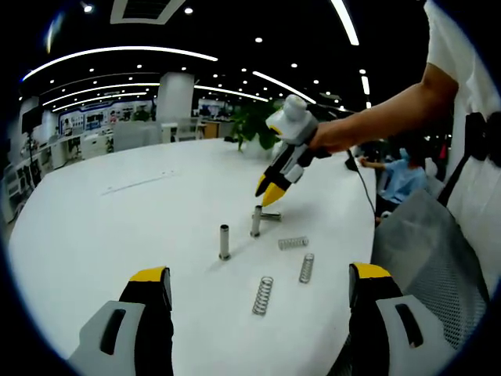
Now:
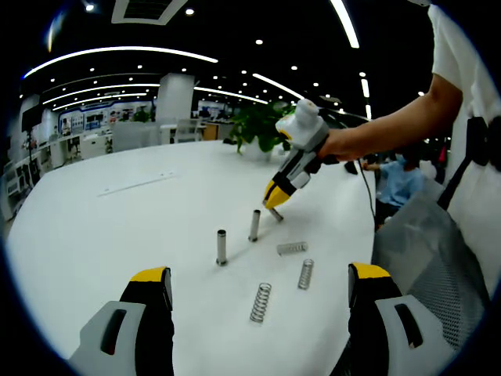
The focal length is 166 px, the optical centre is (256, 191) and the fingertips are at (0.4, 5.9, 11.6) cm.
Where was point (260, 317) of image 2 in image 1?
[263, 309]
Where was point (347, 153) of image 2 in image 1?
[336, 145]
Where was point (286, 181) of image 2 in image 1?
[280, 176]
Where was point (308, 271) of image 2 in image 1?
[308, 265]
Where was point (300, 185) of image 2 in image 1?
[294, 179]
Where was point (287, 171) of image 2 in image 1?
[280, 165]
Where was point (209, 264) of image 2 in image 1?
[212, 259]
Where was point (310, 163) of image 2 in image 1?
[301, 156]
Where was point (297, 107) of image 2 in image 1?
[285, 103]
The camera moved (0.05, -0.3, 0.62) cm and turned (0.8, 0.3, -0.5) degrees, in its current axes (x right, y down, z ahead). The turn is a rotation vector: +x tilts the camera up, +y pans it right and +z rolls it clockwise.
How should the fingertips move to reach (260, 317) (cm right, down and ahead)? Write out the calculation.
In image 1: (263, 309)
Lens distortion: too large to triangulate
Depth by eye ≈ 15.4 cm
Right of the camera ≈ 0.5 cm
Down from the camera ≈ 14.6 cm
Offset = (right, down, depth) − fingertips = (0.5, 14.6, 15.4) − (0.4, 5.9, 11.6) = (0.1, 8.7, 3.8) cm
Would closing now pinch that exact spot? no
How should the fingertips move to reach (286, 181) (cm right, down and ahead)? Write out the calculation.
In image 1: (280, 176)
Lens distortion: small
With the camera's turn undone = (280, 176) rotated by (-0.8, -0.3, 0.5) degrees = (279, 179)
Shift in x = 279 − 286 = -7 px, too small to triangulate
Depth by eye ≈ 29.5 cm
Right of the camera = (x − centre x) × depth / focal length = (286 − 256) × 29.5 / 166 = 5.3 cm
Down from the camera = (y − centre y) × depth / focal length = (181 − 191) × 29.5 / 166 = -1.8 cm
Offset = (right, down, depth) − fingertips = (5.3, -1.8, 29.5) − (0.4, 5.9, 11.6) = (4.9, -7.7, 17.9) cm
Would closing now pinch that exact spot? no
